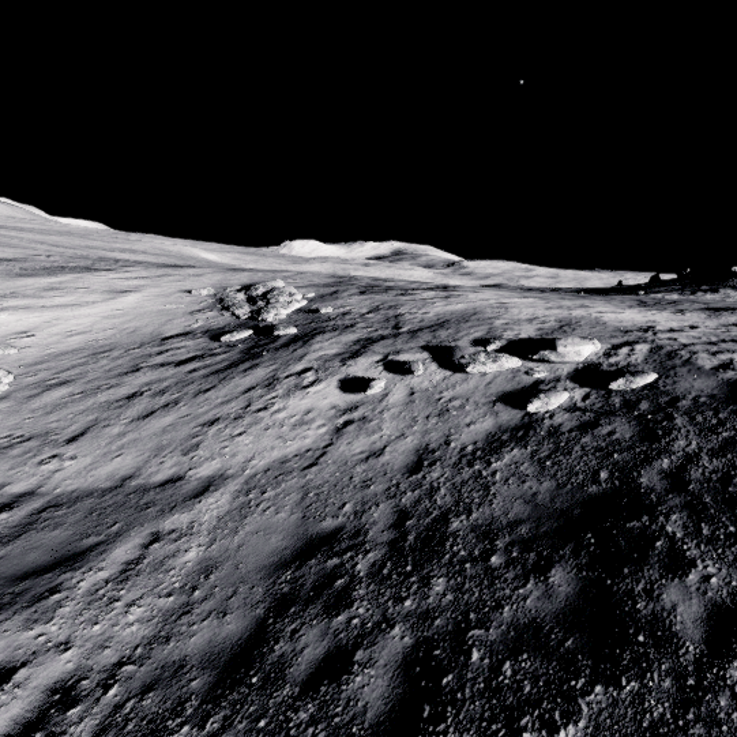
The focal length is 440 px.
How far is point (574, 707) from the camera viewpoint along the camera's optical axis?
422 centimetres

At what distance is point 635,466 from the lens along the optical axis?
705cm

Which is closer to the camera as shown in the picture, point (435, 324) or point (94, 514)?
point (94, 514)

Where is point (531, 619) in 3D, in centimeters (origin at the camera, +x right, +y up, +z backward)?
(192, -291, -511)

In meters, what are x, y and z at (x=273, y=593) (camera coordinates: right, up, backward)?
(-1.31, -3.13, -6.32)

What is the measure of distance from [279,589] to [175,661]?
1425 millimetres

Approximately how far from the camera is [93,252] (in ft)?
264

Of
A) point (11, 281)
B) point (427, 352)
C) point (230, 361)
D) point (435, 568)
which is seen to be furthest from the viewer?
point (11, 281)

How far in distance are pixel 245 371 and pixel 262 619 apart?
818 cm

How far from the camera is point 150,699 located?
209 inches

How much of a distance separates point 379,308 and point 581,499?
11.9 m

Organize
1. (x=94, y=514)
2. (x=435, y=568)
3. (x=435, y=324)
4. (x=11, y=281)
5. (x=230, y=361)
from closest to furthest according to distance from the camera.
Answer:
(x=435, y=568), (x=94, y=514), (x=230, y=361), (x=435, y=324), (x=11, y=281)

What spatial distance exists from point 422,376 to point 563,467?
4693mm

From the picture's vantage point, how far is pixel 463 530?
6610mm

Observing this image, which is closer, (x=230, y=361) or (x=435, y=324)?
(x=230, y=361)

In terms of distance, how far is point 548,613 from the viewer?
5122 mm

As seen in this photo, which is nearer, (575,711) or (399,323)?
(575,711)

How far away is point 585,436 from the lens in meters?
8.07

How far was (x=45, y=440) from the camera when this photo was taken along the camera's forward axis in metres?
11.6

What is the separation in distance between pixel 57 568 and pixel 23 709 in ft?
7.54

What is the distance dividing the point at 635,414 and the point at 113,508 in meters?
10.4

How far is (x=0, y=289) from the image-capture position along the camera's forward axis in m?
22.8

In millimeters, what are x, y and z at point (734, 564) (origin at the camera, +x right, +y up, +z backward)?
(4420, -2355, -5136)
